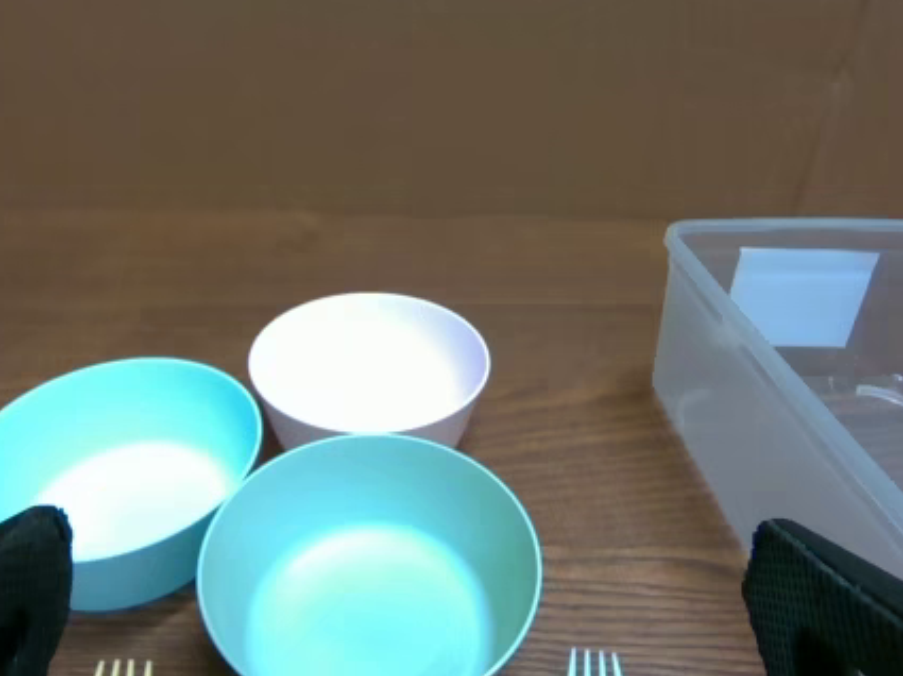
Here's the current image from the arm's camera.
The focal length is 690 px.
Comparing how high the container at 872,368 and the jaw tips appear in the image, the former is higher.
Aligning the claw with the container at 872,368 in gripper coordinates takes 27.7 centimetres to the right and 15.0 centimetres down.
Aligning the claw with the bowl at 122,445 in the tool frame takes 14.3 centimetres to the left and 14.0 centimetres down.
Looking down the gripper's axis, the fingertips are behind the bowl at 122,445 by 19.8 centimetres.
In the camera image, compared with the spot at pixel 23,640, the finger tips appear higher.
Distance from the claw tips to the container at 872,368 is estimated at 42.5 centimetres.
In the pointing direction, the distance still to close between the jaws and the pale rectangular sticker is 28.0 centimetres.
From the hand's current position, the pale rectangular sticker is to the right.
